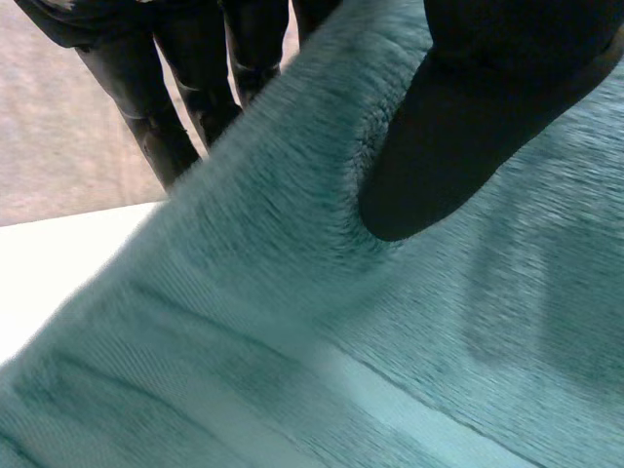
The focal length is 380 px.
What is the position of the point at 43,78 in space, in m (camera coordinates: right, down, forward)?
(-0.346, -0.204, 0.487)

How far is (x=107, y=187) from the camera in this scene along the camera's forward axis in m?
0.563

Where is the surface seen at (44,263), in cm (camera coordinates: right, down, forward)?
(-27.0, 2.7, 38.2)

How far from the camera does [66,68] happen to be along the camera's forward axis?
1.638ft

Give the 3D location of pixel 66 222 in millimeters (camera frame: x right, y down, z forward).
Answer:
(-329, -19, 508)

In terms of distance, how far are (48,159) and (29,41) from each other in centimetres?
14.4

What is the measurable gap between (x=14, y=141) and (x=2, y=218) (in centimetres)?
10.2

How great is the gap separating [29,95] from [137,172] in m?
0.159

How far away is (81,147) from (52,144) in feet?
0.112

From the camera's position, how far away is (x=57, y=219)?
0.524m

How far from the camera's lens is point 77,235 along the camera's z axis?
0.460m

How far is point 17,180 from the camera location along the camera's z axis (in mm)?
496

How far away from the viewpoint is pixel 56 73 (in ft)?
1.620

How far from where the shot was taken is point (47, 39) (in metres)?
0.481

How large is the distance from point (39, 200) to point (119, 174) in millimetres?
108

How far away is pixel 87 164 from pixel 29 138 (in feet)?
0.233

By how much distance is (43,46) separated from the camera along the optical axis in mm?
479

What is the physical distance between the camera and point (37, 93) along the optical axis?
1.599ft
